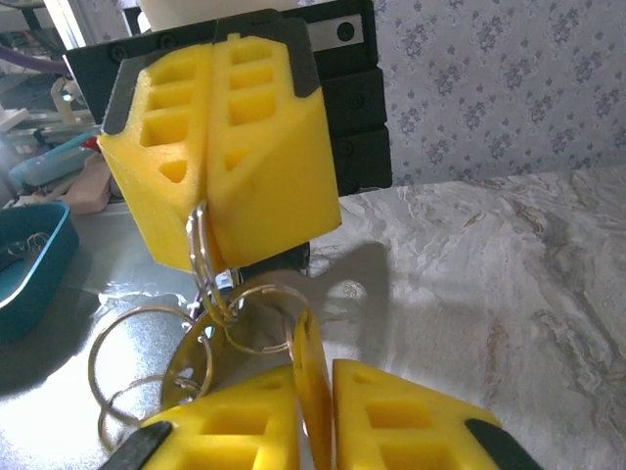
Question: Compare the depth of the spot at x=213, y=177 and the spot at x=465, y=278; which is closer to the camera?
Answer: The spot at x=213, y=177

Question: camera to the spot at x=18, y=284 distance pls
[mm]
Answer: 559 mm

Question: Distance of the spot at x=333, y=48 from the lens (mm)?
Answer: 132 mm

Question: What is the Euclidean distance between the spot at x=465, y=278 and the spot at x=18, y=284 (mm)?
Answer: 637 mm

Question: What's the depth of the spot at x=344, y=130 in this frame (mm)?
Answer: 141 mm

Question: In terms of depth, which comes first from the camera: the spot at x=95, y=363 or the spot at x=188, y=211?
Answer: The spot at x=188, y=211

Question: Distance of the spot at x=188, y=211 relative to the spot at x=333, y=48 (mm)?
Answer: 93 mm

